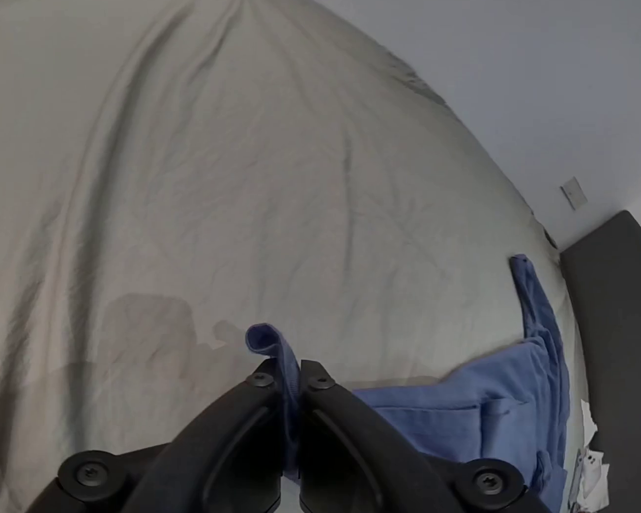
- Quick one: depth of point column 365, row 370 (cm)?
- 19.3 cm
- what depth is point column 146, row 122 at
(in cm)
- 17.4 cm
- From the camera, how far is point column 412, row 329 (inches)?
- 9.5 in
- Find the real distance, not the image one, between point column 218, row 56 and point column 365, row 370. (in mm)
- 371 mm
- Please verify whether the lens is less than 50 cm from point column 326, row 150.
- yes
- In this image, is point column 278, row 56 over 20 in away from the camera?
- no
